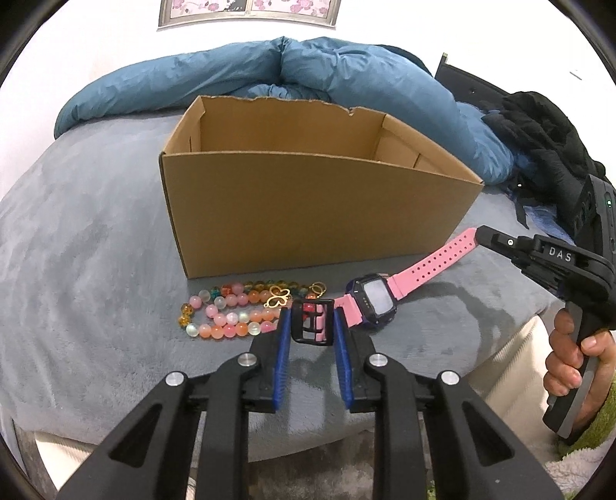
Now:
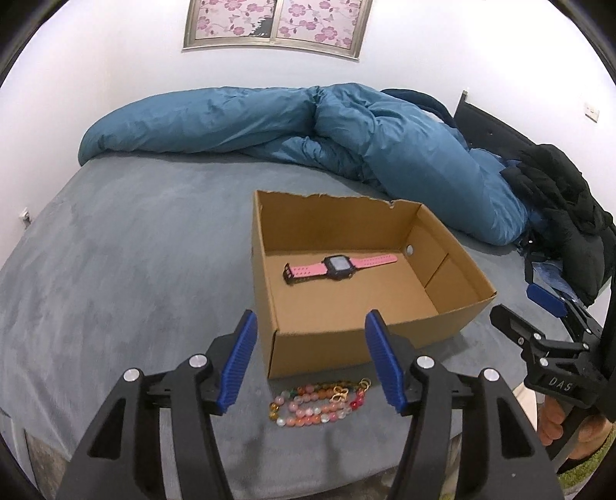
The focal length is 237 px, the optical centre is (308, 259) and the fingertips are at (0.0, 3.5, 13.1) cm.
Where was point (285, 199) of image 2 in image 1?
[229, 103]
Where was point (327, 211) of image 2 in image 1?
[276, 116]
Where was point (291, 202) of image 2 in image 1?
[236, 106]
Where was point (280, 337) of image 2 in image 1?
[169, 161]
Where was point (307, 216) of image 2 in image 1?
[255, 122]
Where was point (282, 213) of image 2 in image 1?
[226, 118]
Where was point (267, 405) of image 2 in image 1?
[179, 308]
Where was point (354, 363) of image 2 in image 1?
[306, 262]
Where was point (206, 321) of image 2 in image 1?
[138, 225]
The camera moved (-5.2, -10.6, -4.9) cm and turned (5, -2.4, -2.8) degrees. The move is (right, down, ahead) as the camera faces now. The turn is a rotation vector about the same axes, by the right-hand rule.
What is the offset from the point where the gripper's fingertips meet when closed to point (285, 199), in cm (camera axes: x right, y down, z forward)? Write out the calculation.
Same point in image 1: (229, 103)
Lens distortion: too large to triangulate
Depth: about 32.9 cm
Right of the camera: about -3.3 cm
Down from the camera: about -8.5 cm
From the fingertips = (right, down, depth) - fingertips = (-3.3, -8.5, 32.9) - (0.0, 3.5, 13.1) = (-3.3, -12.0, 19.8) cm
Is that point where the fingertips would close? no
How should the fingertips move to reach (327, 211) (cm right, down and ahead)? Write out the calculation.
Same point in image 1: (276, 116)
Lens distortion: too large to triangulate
Depth: about 35.9 cm
Right of the camera = (x - centre x) * depth / focal length = (327 - 308) * 35.9 / 237 = 2.9 cm
Down from the camera = (y - centre y) * depth / focal length = (211 - 259) * 35.9 / 237 = -7.3 cm
From the fingertips = (right, down, depth) - fingertips = (2.9, -7.3, 35.9) - (0.0, 3.5, 13.1) = (2.9, -10.8, 22.8) cm
Is that point where the fingertips would close? no
